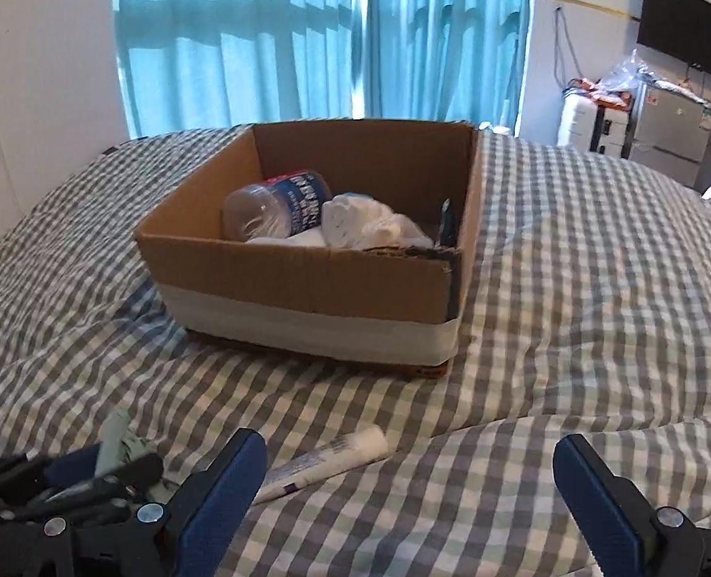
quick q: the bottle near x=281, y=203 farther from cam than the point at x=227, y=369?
yes
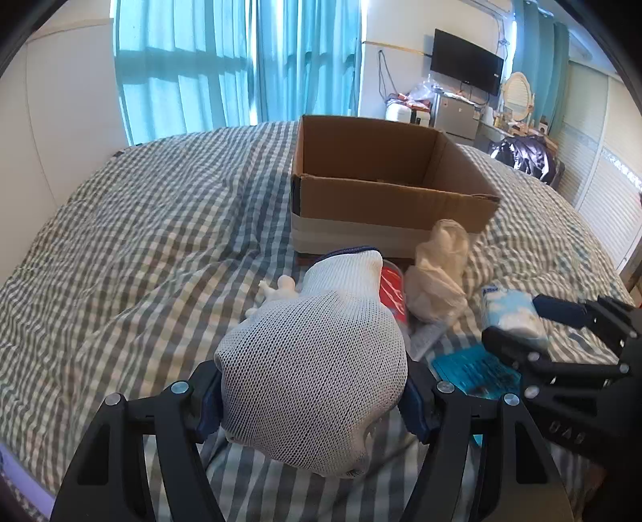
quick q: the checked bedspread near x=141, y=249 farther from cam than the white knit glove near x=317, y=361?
yes
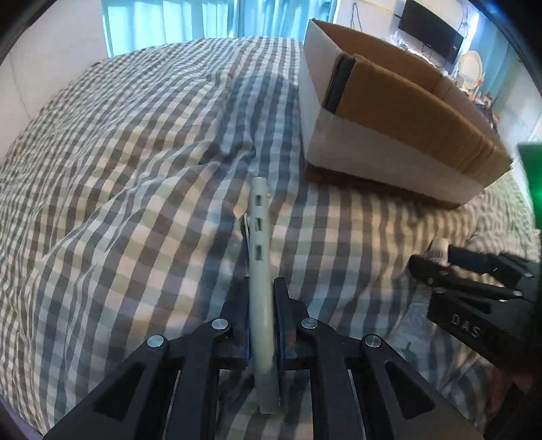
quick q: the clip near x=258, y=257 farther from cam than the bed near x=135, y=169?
no
